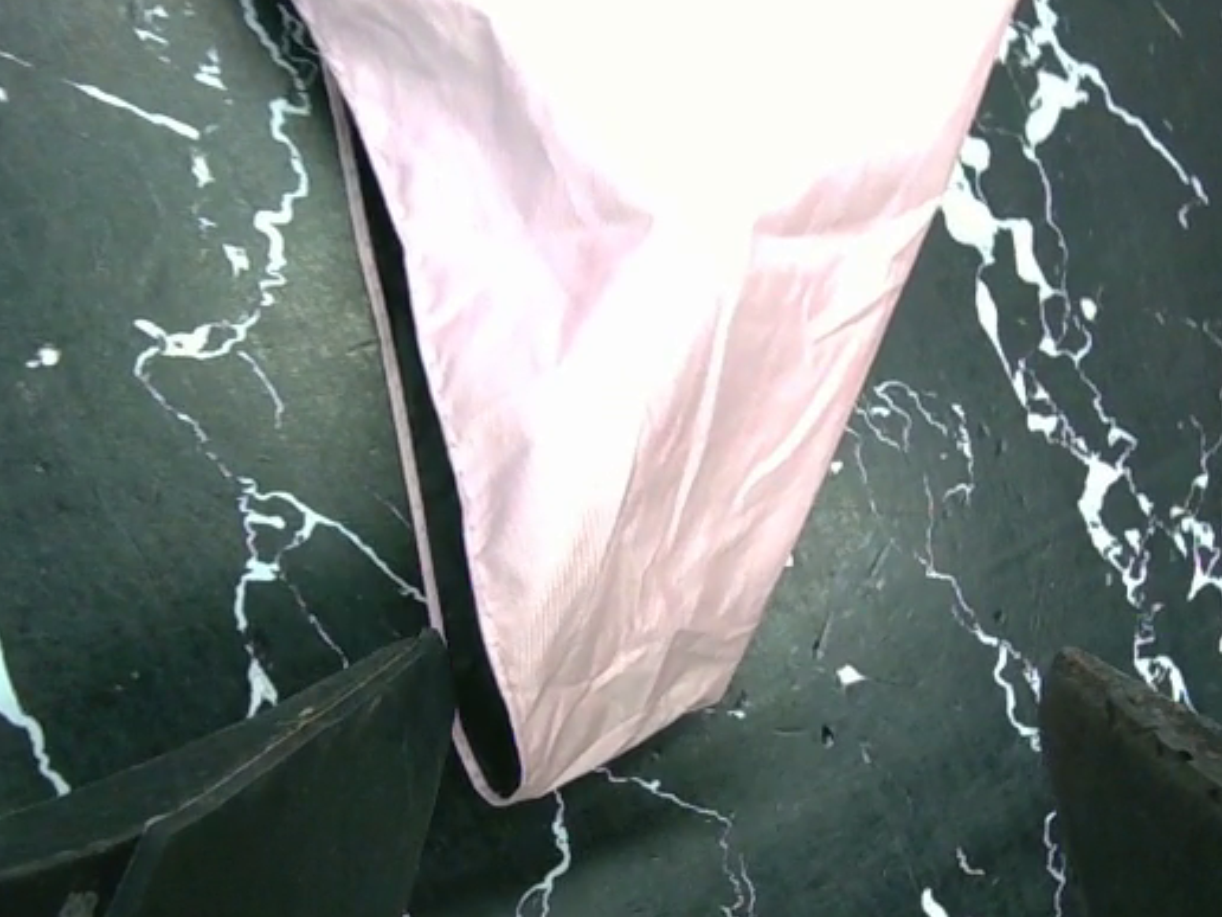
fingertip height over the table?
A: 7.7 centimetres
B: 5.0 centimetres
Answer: B
